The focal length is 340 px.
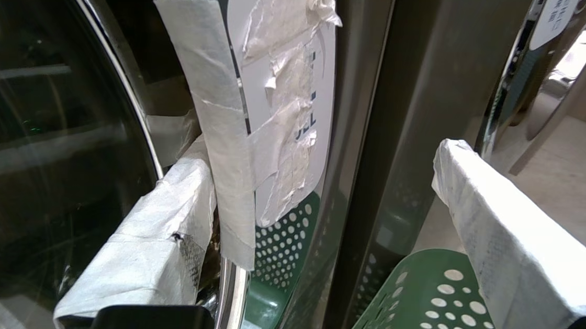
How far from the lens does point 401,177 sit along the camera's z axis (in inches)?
10.97

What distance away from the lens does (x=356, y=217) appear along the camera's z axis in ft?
0.99

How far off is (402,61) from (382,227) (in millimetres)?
161

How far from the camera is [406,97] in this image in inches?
9.05

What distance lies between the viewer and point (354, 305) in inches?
14.42

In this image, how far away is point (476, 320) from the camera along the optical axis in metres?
0.39

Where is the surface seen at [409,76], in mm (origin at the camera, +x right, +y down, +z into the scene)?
(76, -58, 219)

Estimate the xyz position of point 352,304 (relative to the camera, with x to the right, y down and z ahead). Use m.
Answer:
(0.064, 0.152, 0.367)

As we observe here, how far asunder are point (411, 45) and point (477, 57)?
5.2 cm

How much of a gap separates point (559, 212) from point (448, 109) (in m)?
0.95

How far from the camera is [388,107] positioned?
0.768ft

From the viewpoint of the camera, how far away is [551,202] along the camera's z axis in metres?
0.97

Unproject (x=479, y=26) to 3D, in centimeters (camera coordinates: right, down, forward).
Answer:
(11.6, -8.6, 20.5)

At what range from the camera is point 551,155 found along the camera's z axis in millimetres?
1142

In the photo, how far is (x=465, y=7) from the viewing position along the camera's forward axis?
0.641ft
